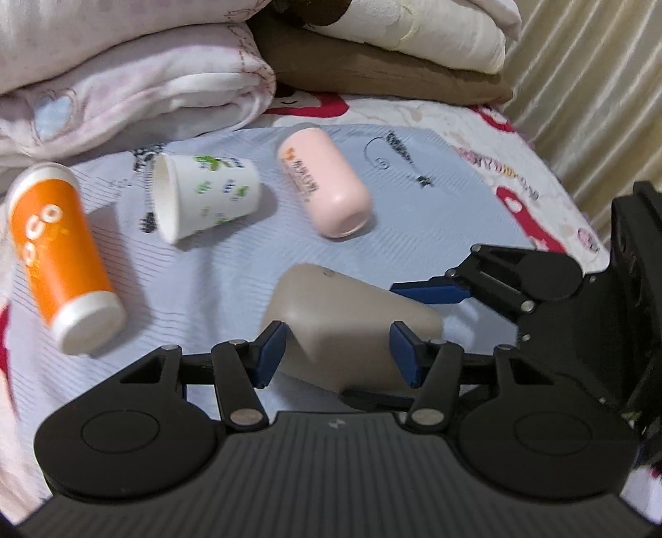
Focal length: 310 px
Input: How far off is pixel x=524, y=343 from whoever took this picture? A rough figure will do.
Output: 130 millimetres.
Input: If I'm looking through this camera, how far away is pixel x=303, y=10? A rough figure will do.
Output: 350 millimetres.
Input: Depth reading at pixel x=534, y=51? A rough figure will do.
Output: 765 millimetres.
Input: Give me the depth of pixel x=322, y=519. A rough figure will do.
Output: 35 millimetres.
Input: Which is nearest the camera out of pixel x=238, y=252 and pixel x=441, y=29?
Output: Pixel x=238, y=252.
Input: What's the range from the camera to pixel x=85, y=188? A rough figure will do.
Output: 231 millimetres.
